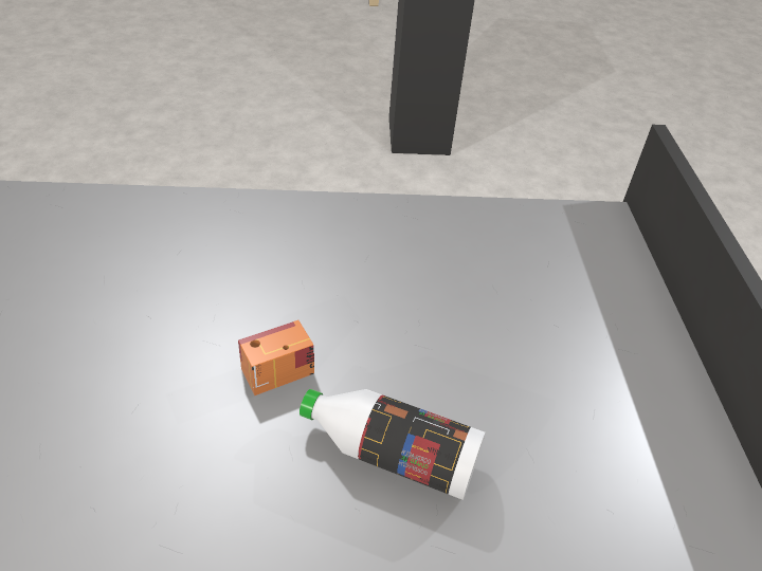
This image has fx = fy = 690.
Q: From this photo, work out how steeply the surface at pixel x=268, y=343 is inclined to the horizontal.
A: 0°
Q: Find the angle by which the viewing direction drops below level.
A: 44°
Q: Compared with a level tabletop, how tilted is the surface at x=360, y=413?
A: 20°
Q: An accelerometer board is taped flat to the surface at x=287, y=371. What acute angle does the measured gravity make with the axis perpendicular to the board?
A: 90°
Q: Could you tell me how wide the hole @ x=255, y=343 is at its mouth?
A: 1.1 cm
